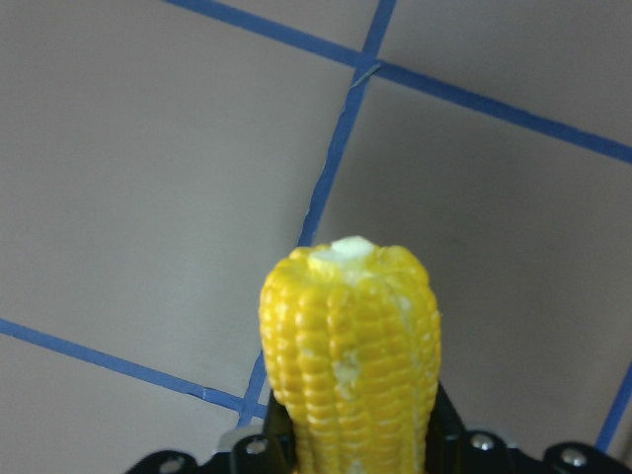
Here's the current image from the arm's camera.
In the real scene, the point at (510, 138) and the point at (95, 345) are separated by 31 centimeters, point to point.
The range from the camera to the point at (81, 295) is 31 centimeters.
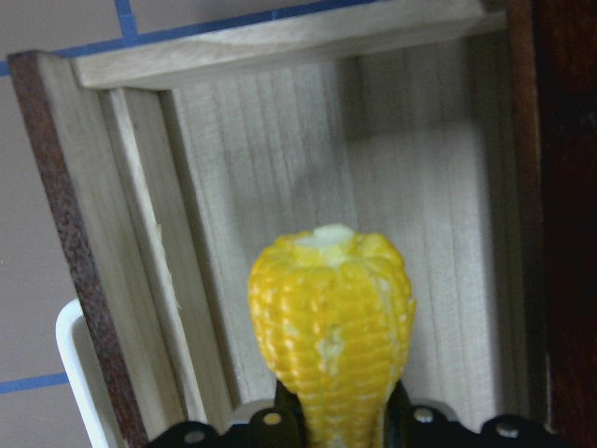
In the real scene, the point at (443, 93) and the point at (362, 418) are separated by 14 centimeters, point to point.
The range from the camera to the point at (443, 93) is 19 centimeters.
